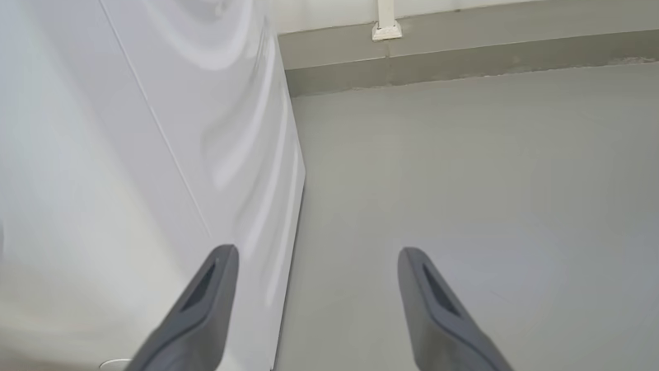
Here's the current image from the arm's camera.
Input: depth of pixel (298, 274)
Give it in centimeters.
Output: 58.2 cm.
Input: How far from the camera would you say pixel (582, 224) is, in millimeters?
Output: 586 mm.
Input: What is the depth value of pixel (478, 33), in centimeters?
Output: 95.1 cm.
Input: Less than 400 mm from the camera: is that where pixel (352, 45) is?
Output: Nope.
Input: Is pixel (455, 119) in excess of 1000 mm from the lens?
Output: Nope.
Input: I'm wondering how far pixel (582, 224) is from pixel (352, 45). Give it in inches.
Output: 24.8 in.
